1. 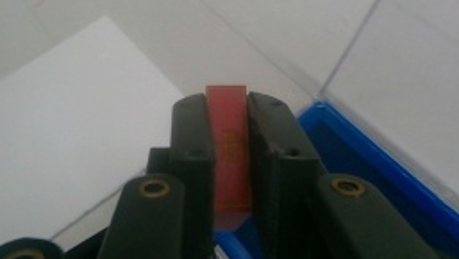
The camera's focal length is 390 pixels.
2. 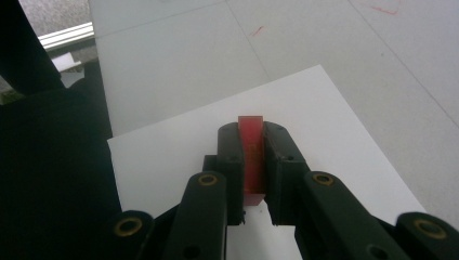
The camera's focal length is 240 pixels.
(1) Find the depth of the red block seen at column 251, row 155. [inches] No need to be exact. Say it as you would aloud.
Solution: four inches
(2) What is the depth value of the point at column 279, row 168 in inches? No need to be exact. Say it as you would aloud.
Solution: three inches
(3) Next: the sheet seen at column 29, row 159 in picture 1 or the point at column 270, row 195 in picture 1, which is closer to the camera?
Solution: the point at column 270, row 195 in picture 1
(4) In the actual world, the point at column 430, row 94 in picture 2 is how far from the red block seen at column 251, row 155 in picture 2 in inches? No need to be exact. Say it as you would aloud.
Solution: five inches
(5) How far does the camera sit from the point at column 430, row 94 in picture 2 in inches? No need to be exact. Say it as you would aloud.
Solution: six inches
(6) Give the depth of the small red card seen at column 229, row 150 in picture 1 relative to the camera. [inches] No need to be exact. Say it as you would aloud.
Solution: four inches
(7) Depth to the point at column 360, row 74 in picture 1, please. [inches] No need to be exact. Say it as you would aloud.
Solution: nine inches
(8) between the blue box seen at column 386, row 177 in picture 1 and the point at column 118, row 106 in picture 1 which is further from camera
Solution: the point at column 118, row 106 in picture 1
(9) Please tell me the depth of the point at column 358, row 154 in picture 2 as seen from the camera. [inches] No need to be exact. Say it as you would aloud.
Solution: five inches
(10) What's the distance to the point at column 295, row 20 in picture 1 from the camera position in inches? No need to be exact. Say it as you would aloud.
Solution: nine inches
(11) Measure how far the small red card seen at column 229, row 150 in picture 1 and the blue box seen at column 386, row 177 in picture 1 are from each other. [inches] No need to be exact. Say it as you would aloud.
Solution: four inches
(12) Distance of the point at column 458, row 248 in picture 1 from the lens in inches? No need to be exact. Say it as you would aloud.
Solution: six inches
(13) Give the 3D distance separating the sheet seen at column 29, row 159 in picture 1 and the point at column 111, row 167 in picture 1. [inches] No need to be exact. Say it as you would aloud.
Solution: two inches
